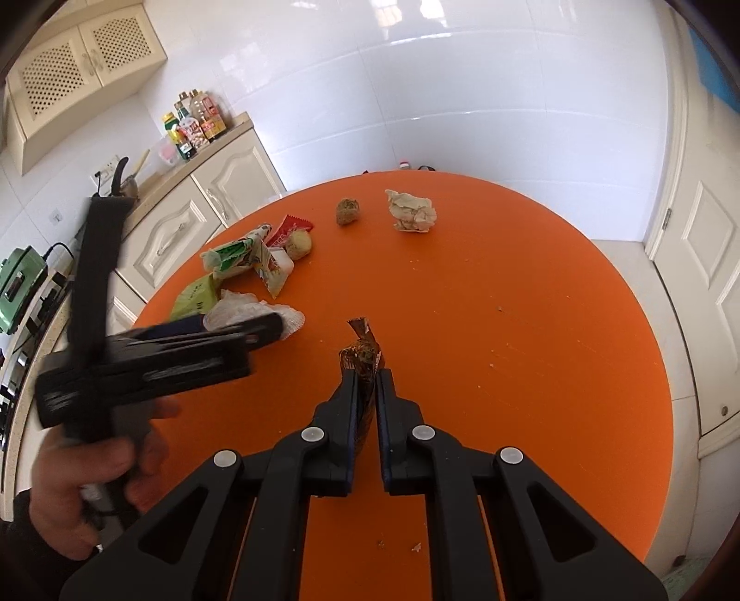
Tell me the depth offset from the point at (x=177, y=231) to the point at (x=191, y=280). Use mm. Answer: -421
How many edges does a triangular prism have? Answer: Nine
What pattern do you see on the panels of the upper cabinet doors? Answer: The panels have a criss-cross lattice pattern.
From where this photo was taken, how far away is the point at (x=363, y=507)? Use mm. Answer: 116
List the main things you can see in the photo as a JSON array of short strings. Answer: ["orange table", "black gripper jaws", "brown wrapper", "hand holding a black device", "crumpled pale paper", "small brown lump", "pile of wrappers and scraps", "bottles on the counter", "cream cabinets", "green appliance", "white door", "white tiled wall"]
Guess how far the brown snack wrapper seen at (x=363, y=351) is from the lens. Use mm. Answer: 126
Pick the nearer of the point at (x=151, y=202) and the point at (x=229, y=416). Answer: point at (x=229, y=416)
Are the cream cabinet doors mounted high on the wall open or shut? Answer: Shut
